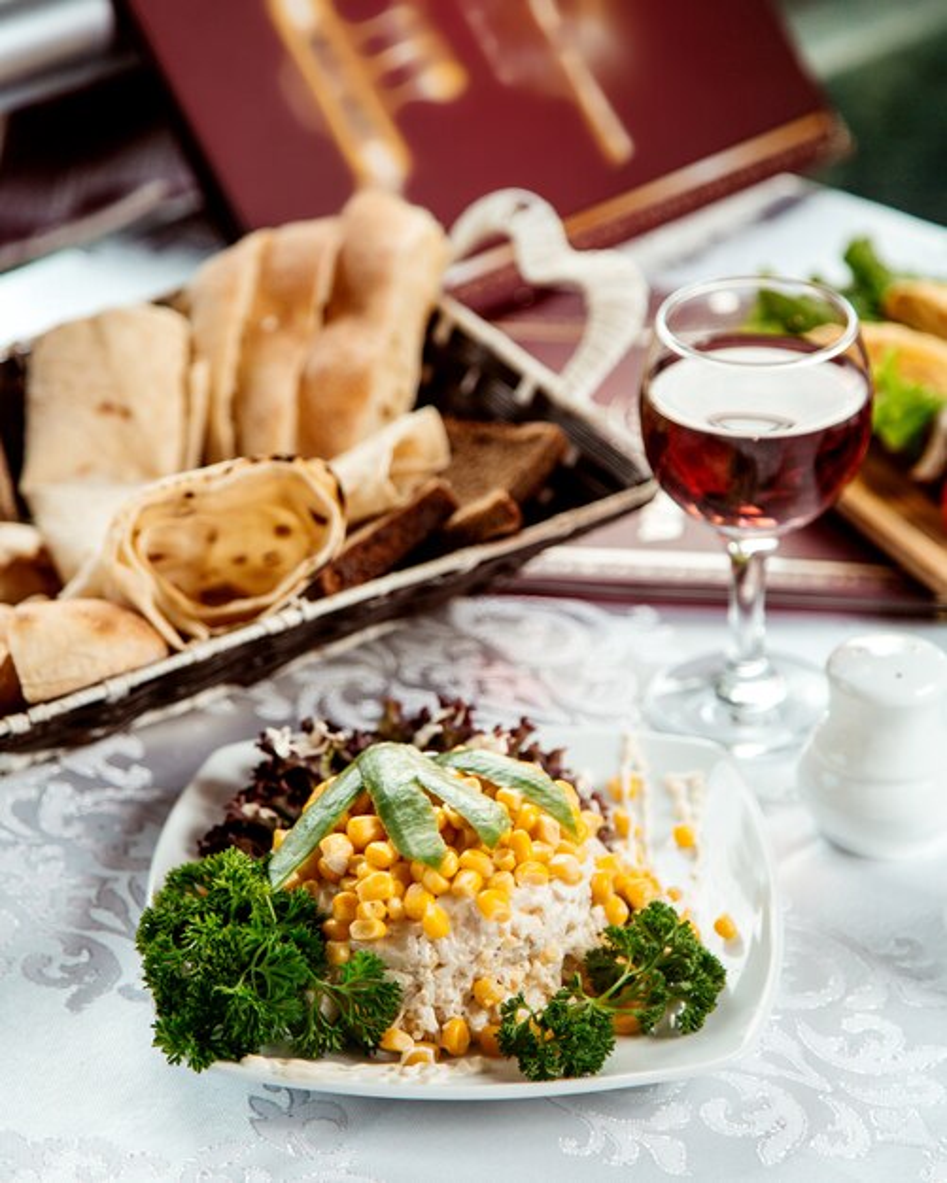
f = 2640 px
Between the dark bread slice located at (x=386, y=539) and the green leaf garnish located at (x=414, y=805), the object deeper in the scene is the dark bread slice.
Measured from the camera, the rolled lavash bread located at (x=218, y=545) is 99.7 cm away.
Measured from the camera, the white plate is 90.7 cm away.
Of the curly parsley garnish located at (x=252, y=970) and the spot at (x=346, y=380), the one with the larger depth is the spot at (x=346, y=380).
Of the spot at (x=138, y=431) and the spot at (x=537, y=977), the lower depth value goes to the spot at (x=537, y=977).
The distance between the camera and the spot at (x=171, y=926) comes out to 83.6 cm.
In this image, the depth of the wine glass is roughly 93.7 cm.
